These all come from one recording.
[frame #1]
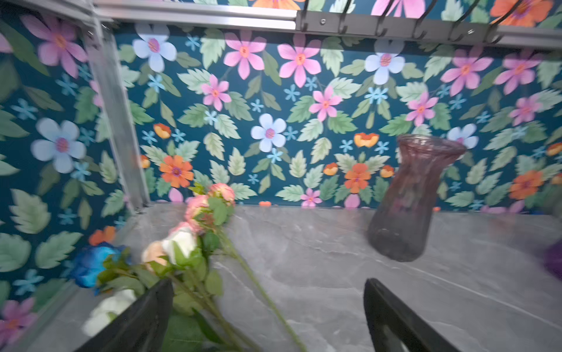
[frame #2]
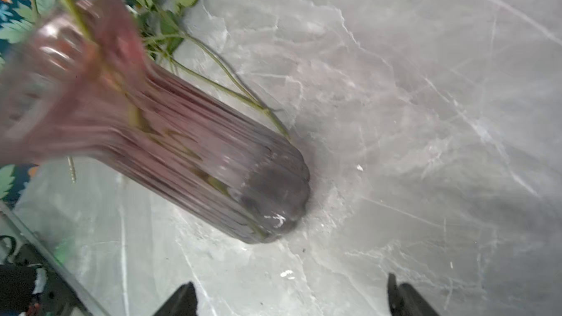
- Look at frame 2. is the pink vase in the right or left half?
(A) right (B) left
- (B) left
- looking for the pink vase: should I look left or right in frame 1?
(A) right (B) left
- (A) right
